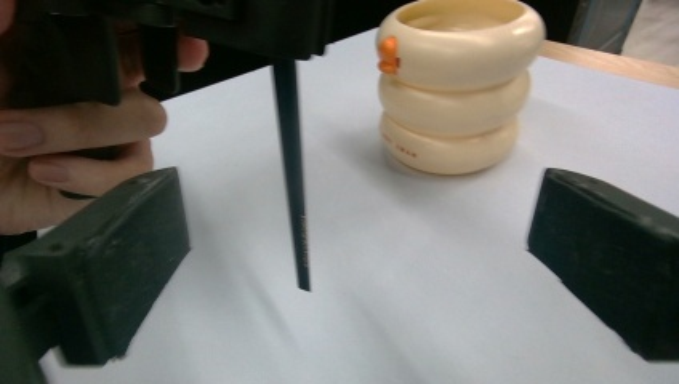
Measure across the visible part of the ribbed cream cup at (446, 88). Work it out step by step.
Physical span ~ 9.7 cm
Edge pixels: (378, 88), (529, 88)
Apparent span = 529 - 378 = 151 px
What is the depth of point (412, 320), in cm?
17.4
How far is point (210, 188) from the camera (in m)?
0.278
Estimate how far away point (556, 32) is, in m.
1.275
